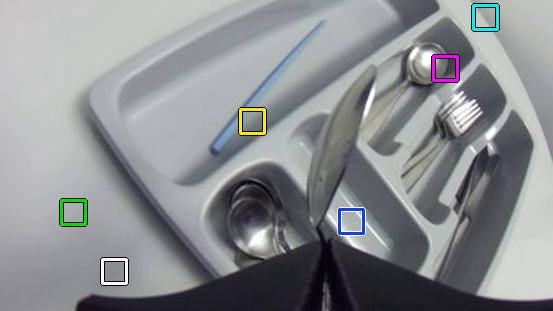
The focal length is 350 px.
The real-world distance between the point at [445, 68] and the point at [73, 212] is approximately 37.2cm.
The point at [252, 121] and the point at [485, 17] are 58.5cm apart.
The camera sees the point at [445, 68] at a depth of 35.2cm.
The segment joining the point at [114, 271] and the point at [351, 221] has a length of 16.3cm.
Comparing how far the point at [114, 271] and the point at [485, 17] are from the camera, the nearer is the point at [114, 271].
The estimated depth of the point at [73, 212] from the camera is 18.0cm.
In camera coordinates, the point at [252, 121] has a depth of 24.9cm.
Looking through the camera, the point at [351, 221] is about 24.5cm away.
